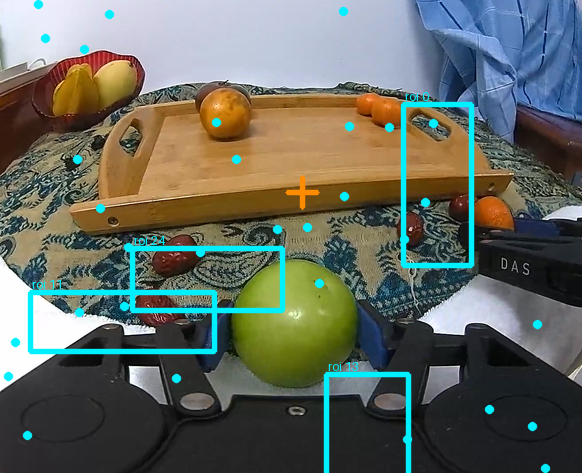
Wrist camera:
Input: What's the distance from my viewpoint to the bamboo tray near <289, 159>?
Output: 30 centimeters
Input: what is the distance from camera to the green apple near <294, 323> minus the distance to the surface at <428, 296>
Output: -8 centimeters
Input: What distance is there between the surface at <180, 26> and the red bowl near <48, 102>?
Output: 35 centimeters
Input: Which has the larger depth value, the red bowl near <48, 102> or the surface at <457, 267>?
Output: The red bowl near <48, 102>
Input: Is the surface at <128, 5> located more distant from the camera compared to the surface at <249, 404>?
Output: Yes
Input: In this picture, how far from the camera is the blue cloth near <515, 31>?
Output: 59 centimeters
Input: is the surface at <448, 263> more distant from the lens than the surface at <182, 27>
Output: No
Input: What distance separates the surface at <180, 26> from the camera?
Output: 62 centimeters
